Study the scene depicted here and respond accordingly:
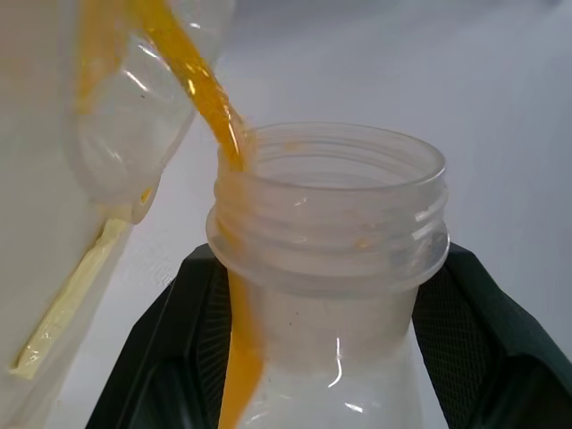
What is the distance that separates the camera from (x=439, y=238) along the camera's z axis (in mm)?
81

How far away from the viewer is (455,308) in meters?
0.069

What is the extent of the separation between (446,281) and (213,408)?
53 mm

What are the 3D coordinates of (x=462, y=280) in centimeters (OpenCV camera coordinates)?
(3.6, 1.3, 7.0)

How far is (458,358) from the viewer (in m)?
0.068

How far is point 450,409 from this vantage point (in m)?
0.069

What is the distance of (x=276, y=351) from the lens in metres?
0.084

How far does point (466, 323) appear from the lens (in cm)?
6.6

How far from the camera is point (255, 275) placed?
0.071 meters

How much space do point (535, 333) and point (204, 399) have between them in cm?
5.9

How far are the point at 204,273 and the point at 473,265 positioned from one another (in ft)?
0.181

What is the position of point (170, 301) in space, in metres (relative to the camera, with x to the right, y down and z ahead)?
(-0.021, 0.016, 0.066)

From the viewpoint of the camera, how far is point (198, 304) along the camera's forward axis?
65 mm

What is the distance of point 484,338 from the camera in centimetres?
6.2

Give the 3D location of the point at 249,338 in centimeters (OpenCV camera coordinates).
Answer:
(-0.8, 2.9, 8.3)
